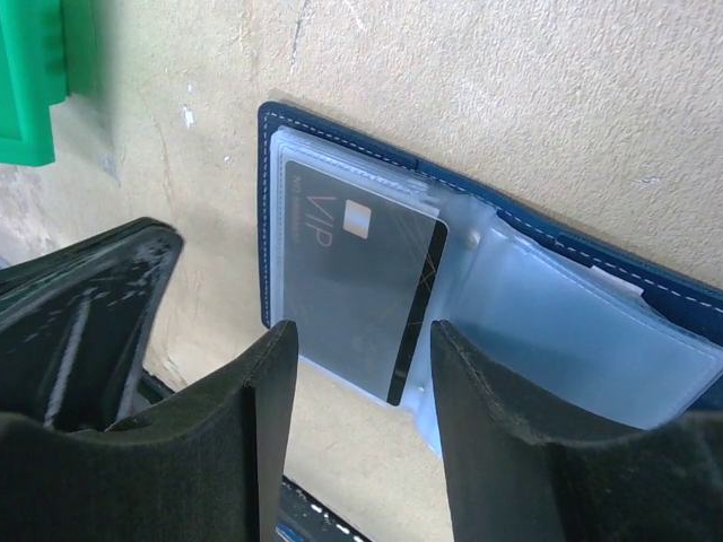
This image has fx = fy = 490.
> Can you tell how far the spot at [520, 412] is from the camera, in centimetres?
Roughly 7.9 centimetres.
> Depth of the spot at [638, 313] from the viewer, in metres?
0.110 metres, roughly.
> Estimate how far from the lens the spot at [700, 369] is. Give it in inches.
Estimated at 4.1 inches.
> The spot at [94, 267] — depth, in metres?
0.159 metres.
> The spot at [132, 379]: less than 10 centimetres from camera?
Nope
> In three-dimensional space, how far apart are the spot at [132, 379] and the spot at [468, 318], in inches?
approx 4.8 inches
